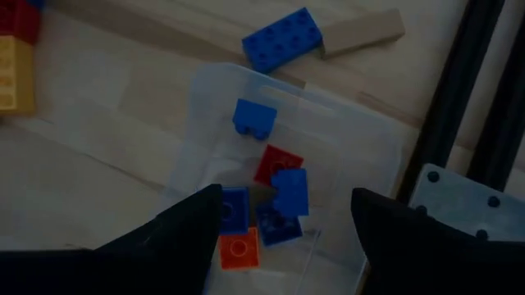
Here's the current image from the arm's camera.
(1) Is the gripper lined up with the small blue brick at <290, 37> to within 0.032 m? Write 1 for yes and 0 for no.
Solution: 0
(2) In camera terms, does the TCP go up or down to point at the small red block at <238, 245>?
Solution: Down, in its own frame.
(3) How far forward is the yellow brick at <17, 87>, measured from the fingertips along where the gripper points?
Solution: 0.131 m from the fingertips.
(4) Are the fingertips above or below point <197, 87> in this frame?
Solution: The fingertips appear below point <197, 87> in the frame.
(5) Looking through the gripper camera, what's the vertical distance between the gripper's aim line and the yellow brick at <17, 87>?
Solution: Approximately 0.026 m up.
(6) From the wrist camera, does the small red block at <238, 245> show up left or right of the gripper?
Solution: I'm going with left.
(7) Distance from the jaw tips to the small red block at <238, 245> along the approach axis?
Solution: The small red block at <238, 245>: 0.078 m.
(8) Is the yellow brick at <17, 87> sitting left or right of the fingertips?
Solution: Confirmed: left.
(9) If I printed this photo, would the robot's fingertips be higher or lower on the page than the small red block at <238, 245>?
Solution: The robot's fingertips are higher in the photo.
